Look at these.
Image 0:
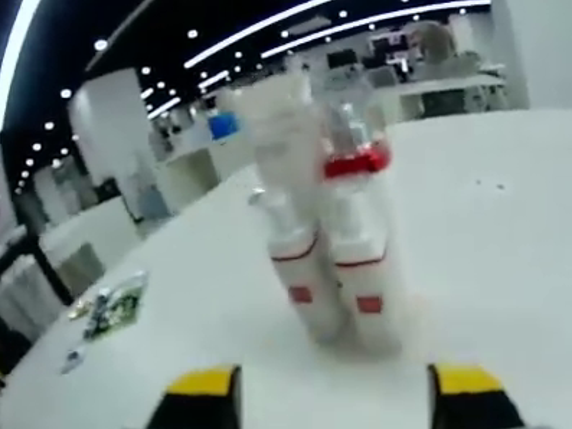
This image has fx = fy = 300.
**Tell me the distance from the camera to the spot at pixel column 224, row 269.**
15.0 inches

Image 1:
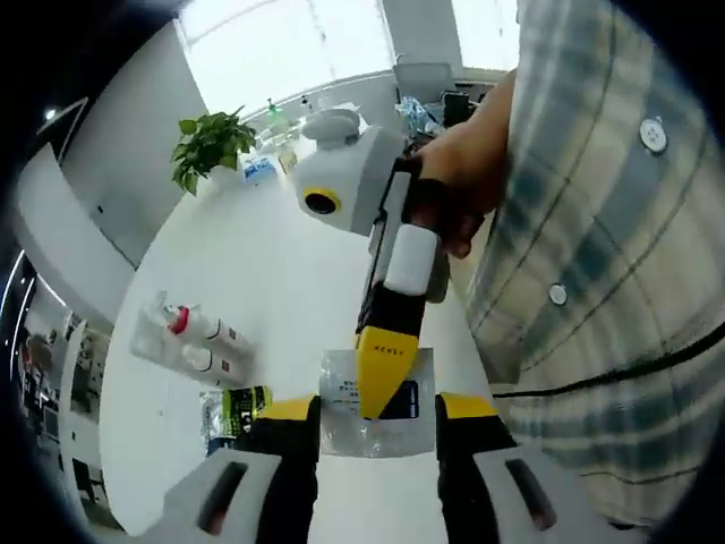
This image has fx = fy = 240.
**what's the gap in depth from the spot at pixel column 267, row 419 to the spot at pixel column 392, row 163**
2.0 inches

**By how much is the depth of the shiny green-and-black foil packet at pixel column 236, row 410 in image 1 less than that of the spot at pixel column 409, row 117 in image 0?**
77.2 inches

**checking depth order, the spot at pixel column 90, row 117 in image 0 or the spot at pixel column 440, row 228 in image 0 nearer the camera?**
the spot at pixel column 440, row 228 in image 0

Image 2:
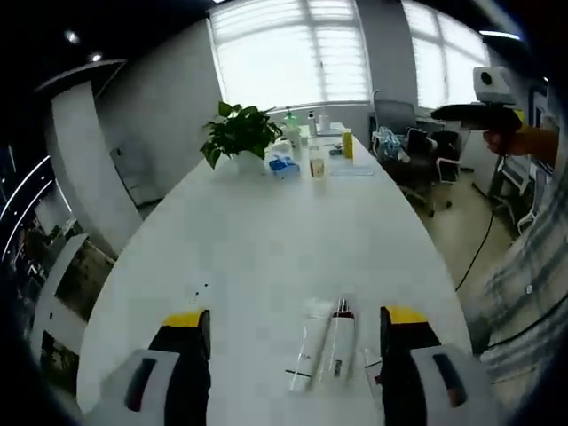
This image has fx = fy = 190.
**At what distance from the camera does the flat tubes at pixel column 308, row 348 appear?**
10.9 inches

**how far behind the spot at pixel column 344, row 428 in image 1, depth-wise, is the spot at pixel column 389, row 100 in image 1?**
61.9 inches

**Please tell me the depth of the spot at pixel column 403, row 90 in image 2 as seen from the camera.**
58.8 inches

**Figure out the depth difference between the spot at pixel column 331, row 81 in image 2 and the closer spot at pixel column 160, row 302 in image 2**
48.8 inches

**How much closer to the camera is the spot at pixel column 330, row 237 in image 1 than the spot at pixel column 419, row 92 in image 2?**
40.2 inches

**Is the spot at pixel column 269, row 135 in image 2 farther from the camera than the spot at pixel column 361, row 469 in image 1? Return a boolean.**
true

